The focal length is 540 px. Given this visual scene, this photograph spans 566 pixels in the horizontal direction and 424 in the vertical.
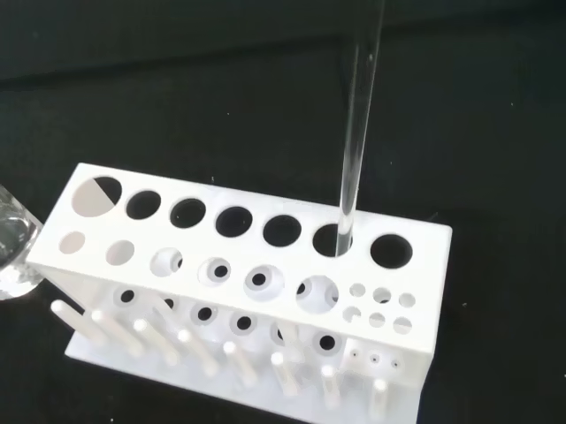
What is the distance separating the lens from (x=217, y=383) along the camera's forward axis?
0.341m

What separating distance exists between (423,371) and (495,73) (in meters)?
0.280

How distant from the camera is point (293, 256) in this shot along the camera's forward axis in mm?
287

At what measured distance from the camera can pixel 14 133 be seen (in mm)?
479

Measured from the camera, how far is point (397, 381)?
0.316m

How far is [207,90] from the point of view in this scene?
0.479 meters

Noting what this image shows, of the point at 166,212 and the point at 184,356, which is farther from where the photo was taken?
the point at 184,356

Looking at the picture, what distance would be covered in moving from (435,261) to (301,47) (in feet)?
0.943

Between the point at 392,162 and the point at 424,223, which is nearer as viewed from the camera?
the point at 424,223

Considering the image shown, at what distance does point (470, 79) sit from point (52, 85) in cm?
37.3

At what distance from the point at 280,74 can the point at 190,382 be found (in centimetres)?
27.3

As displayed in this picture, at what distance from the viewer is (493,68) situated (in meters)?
0.453

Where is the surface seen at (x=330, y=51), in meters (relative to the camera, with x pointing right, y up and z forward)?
(0.040, 0.145, 0.485)

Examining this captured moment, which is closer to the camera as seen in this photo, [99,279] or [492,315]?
[99,279]

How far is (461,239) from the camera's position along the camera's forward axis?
377 millimetres

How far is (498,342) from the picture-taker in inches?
13.35

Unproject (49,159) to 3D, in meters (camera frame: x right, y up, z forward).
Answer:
(-0.199, 0.045, 0.459)
